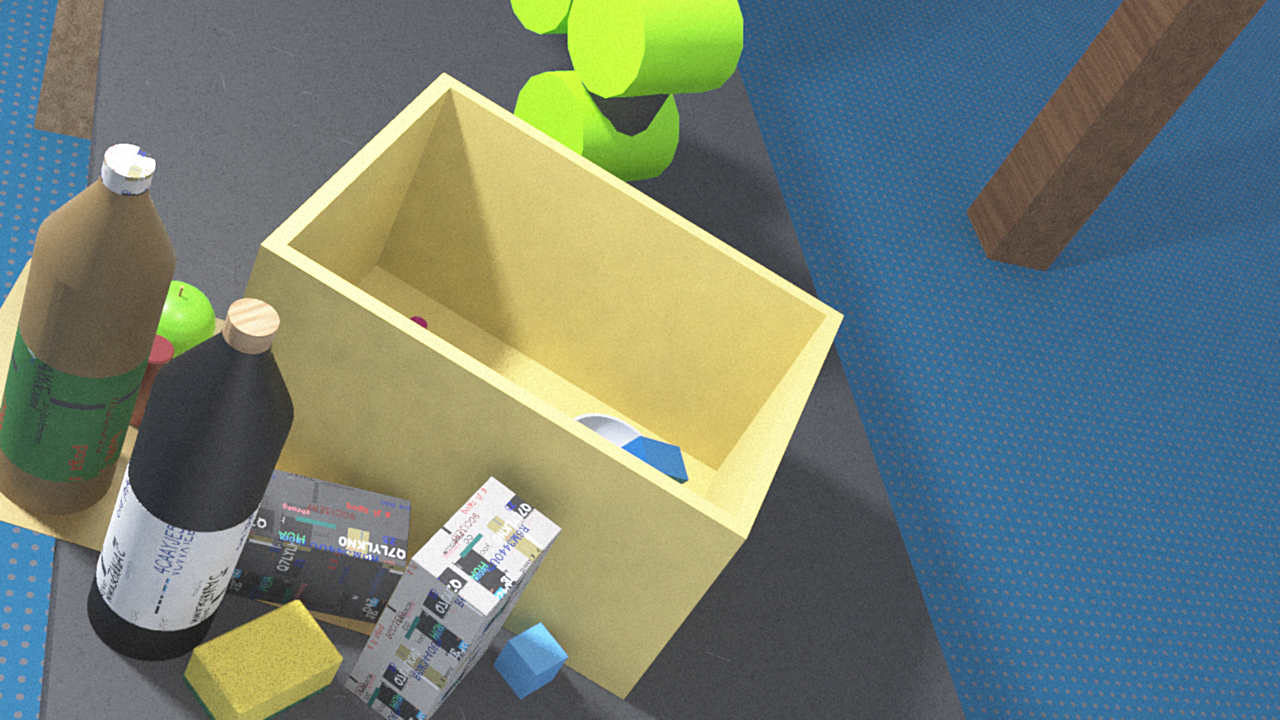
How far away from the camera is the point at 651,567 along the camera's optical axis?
1.131m

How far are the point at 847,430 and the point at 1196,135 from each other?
3597 mm

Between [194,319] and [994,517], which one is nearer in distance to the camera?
[194,319]

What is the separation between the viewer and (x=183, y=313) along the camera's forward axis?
4.018 feet

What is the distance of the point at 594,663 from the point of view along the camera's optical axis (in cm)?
121.2

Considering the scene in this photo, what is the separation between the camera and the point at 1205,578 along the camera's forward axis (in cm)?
323.0

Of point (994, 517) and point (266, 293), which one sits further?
point (994, 517)

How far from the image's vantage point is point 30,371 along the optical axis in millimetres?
1031

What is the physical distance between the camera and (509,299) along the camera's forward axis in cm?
141.1

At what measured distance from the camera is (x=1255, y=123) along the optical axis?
16.412 ft

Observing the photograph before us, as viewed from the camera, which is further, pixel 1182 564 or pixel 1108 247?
pixel 1108 247

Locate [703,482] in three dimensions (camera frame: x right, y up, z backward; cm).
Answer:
(5.9, -11.4, -142.6)

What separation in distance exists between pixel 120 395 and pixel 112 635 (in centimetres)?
16.7

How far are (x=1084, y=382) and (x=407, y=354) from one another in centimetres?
272.7

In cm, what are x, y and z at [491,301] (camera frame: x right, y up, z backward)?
(-13.7, 5.4, -142.0)

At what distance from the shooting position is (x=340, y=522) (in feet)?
3.705

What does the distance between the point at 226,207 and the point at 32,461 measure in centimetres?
39.9
